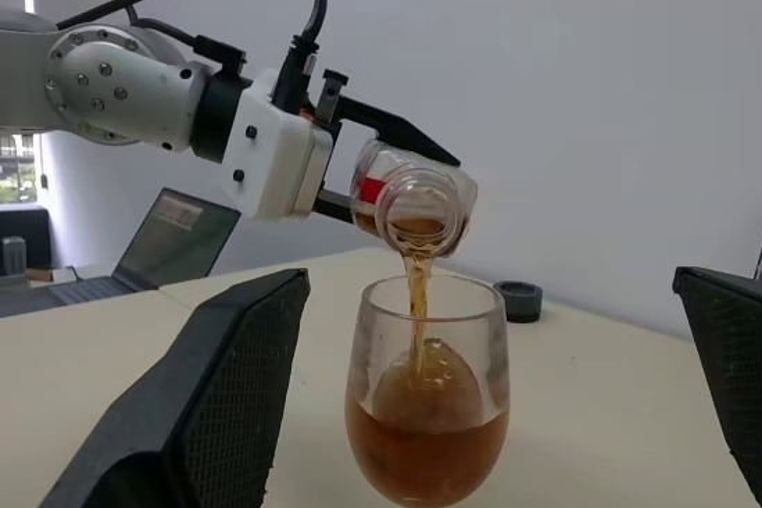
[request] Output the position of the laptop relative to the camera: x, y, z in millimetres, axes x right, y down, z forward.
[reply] [-430, -1, 924]
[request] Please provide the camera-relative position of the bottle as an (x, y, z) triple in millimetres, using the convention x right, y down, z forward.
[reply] [-11, -14, 232]
